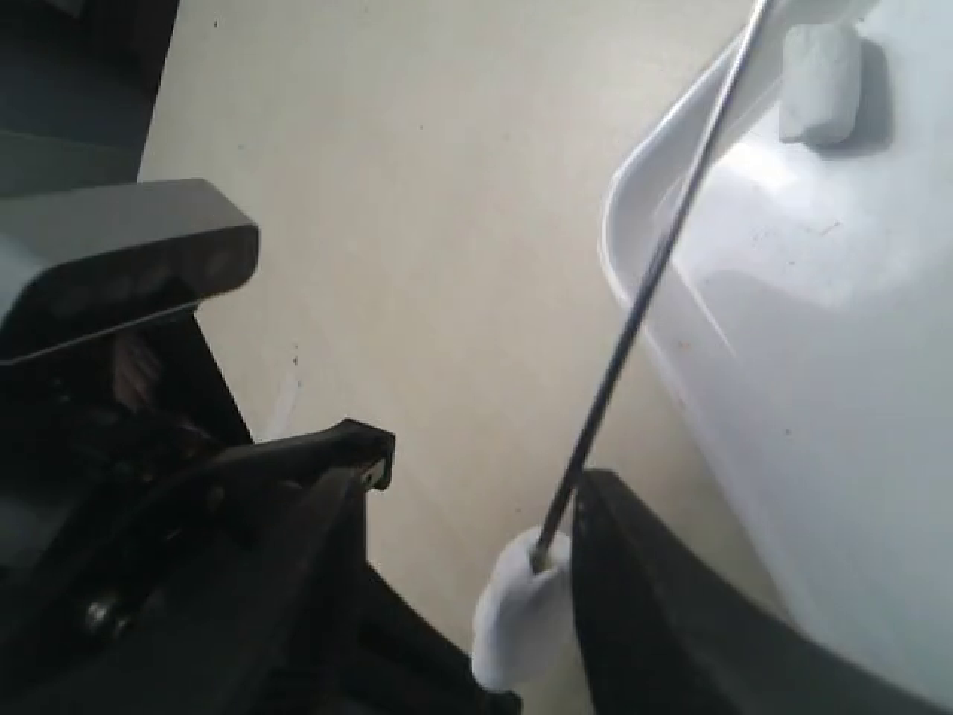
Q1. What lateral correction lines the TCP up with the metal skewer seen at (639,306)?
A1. Compared with the fingertips, the metal skewer seen at (639,306) sits off to the side by 5.2 centimeters right.

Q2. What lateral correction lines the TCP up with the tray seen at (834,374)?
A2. Compared with the fingertips, the tray seen at (834,374) sits off to the side by 9.2 centimeters right.

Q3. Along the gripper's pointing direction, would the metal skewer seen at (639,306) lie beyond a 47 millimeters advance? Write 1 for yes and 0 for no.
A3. 1

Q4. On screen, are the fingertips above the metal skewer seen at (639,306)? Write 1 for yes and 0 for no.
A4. 0.

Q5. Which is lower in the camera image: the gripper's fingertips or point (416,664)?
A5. Point (416,664) is lower in the camera image.

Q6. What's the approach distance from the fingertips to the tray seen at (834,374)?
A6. Counting only the direction the gripper points, the tray seen at (834,374) is ahead of the jaw tips by 6.7 centimeters.

